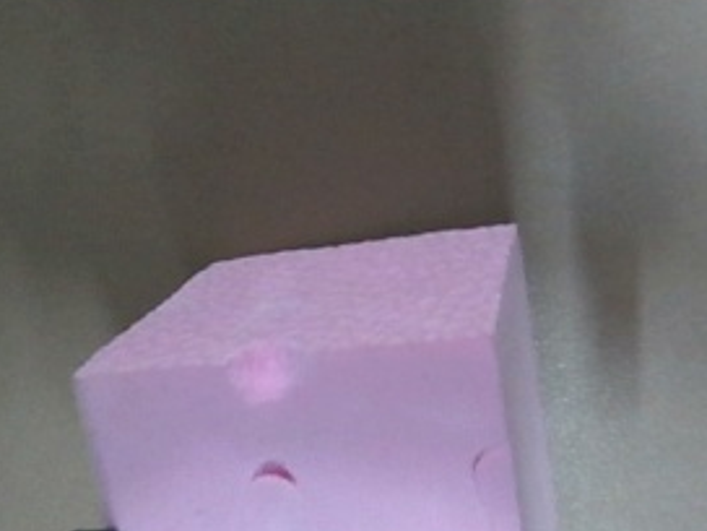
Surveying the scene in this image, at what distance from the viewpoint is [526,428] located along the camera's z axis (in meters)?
0.170

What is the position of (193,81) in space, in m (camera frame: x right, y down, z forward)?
(-0.029, -0.034, 0.192)

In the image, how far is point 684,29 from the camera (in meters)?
0.184

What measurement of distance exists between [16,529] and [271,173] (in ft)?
0.284

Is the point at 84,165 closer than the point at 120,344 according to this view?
No

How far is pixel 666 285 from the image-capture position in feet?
0.639

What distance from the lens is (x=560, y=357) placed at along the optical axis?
0.199 m

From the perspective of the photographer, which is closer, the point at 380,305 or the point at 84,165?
the point at 380,305

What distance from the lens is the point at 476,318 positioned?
144mm

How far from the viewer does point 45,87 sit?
0.634 feet

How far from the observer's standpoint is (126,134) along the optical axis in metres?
0.194

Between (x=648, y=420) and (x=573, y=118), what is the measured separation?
0.063 meters

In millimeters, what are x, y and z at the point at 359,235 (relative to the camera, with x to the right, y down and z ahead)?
(2, -6, 196)

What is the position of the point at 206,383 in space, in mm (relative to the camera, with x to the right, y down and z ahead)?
(-19, 16, 143)

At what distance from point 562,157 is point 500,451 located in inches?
2.75

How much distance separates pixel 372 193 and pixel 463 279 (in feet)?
0.123

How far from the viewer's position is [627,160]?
19.0 cm

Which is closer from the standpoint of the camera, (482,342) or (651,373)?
(482,342)

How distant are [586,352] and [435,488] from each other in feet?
0.215

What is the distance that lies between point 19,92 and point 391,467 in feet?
0.337

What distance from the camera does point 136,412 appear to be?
14.4 cm
